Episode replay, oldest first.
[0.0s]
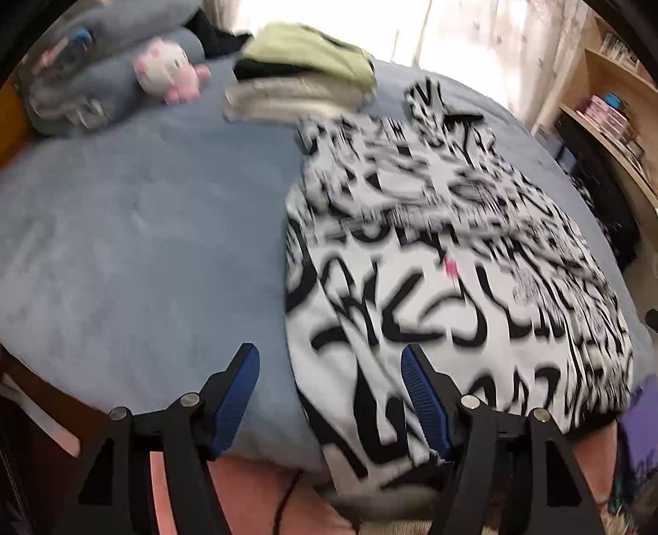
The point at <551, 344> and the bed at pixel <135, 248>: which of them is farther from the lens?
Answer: The bed at pixel <135, 248>
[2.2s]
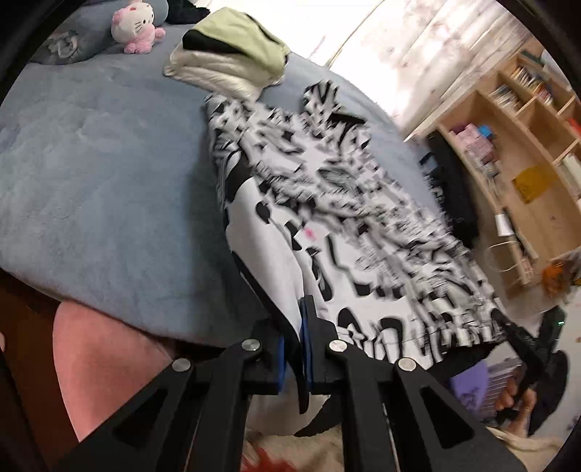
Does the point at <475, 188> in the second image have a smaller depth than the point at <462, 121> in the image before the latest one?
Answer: No
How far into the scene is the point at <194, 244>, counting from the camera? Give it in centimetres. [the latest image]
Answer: 23.8 cm
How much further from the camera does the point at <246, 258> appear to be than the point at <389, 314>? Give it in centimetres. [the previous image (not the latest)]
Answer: 5.8 cm
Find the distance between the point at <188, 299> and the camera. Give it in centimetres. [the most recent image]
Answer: 20.8 cm
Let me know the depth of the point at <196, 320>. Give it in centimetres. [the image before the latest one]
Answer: 21.9 cm
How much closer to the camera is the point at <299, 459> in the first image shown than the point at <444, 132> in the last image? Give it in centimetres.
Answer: 97.4 cm
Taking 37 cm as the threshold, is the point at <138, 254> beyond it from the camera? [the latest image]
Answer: No
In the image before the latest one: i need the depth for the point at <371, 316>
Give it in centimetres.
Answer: 20.8 cm
